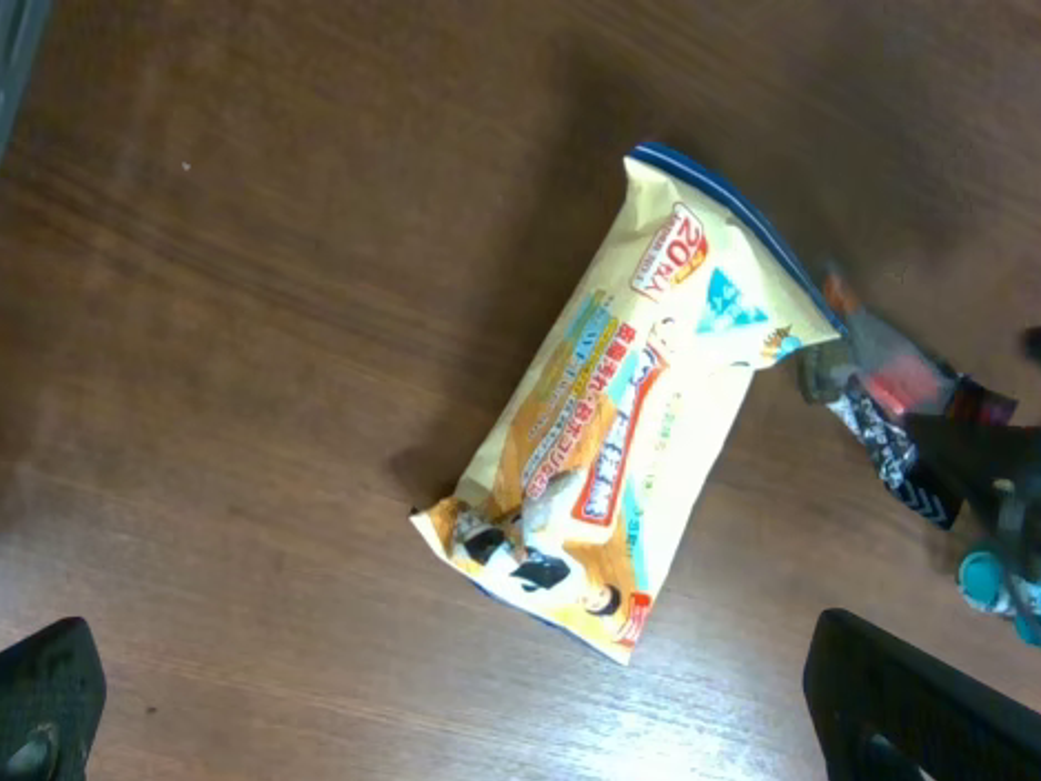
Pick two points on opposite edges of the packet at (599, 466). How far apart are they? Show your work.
Actual span ≈ 19.7 cm
Edges: (516, 605), (754, 209)
Span in the image = √((754 - 516)² + (605 - 209)²) = 462 px
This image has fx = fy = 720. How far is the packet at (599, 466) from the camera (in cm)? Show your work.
Depth = focal length × actual span / span in the image = 720 × 19.7 / 462 = 30.7 cm
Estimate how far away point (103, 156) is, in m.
0.298
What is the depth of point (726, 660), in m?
0.386
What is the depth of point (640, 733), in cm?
38.5
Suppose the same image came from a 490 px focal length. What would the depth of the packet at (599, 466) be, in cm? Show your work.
Depth = focal length × actual span / span in the image = 490 × 19.7 / 462 = 20.9 cm
